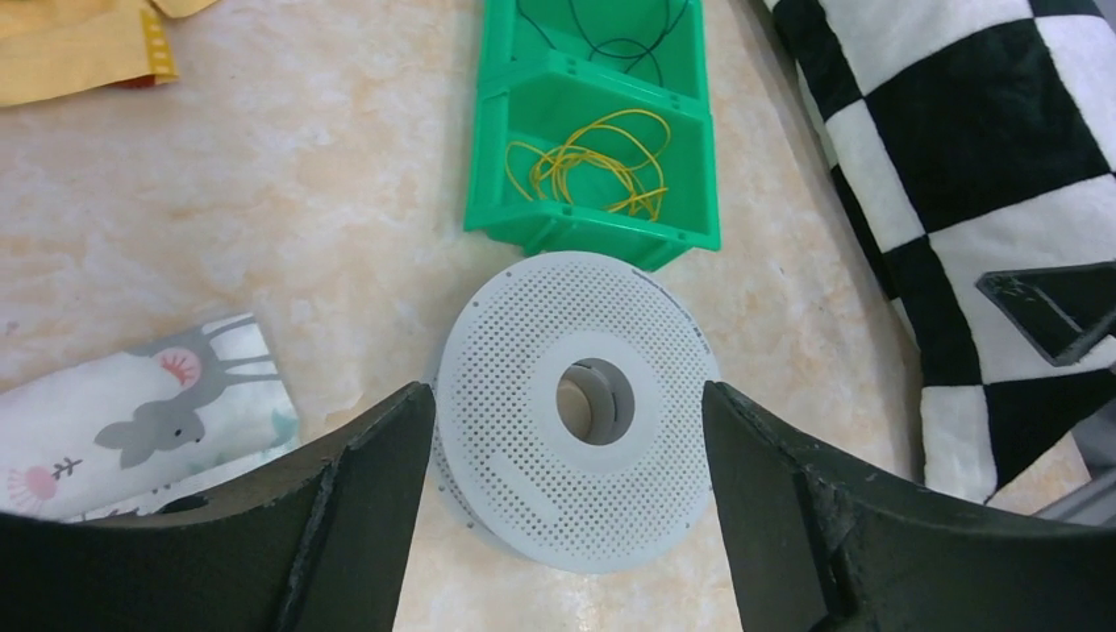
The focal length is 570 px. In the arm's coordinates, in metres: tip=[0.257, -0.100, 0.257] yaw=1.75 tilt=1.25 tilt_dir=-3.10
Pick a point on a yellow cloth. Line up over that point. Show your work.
Yellow cloth: at (79, 45)
Where the gripper would land: (418, 468)
Offset right in the image ≈ -0.224 m
Offset up in the image ≈ 0.229 m
Image right, in the arm's axes = (cos(yaw), sin(yaw)) = (cos(1.75), sin(1.75)) = (-0.178, 0.984)
Image up, in the arm's axes = (-sin(yaw), cos(yaw)) = (-0.984, -0.178)
Move = offset right × image right + offset up × image up = -0.224 × (-0.178, 0.984) + 0.229 × (-0.984, -0.178) = (-0.185, -0.261) m
Target = tip + move = (0.257, -0.100) + (-0.185, -0.261) = (0.072, -0.361) m
Length of the move = √((-0.185)² + (-0.261)²) = 0.320 m
Already lined up (within 0.02 m)? 0.320 ≥ 0.02, so no
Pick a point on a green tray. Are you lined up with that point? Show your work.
Green tray: at (548, 91)
Where the gripper would land: (418, 468)
Offset right in the image ≈ 0.058 m
Offset up in the image ≈ 0.263 m
Image right, in the arm's axes = (cos(yaw), sin(yaw)) = (cos(1.75), sin(1.75)) = (-0.178, 0.984)
Image up, in the arm's axes = (-sin(yaw), cos(yaw)) = (-0.984, -0.178)
Move = offset right × image right + offset up × image up = 0.058 × (-0.178, 0.984) + 0.263 × (-0.984, -0.178) = (-0.269, 0.010) m
Target = tip + move = (0.257, -0.100) + (-0.269, 0.010) = (-0.012, -0.090) m
Length of the move = √((-0.269)² + 0.010²) = 0.269 m
Lined up (within 0.02 m)? 0.269 ≥ 0.02, so no
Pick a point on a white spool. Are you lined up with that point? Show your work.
White spool: at (591, 500)
Where the gripper would land: (418, 468)
Offset right in the image ≈ 0.093 m
Offset up in the image ≈ -0.020 m
Image right, in the arm's axes = (cos(yaw), sin(yaw)) = (cos(1.75), sin(1.75)) = (-0.178, 0.984)
Image up, in the arm's axes = (-sin(yaw), cos(yaw)) = (-0.984, -0.178)
Move = offset right × image right + offset up × image up = 0.093 × (-0.178, 0.984) + (-0.020) × (-0.984, -0.178) = (0.003, 0.095) m
Target = tip + move = (0.257, -0.100) + (0.003, 0.095) = (0.260, -0.005) m
Length of the move = √(0.003² + 0.095²) = 0.095 m
Lined up (within 0.02 m)? 0.095 ≥ 0.02, so no
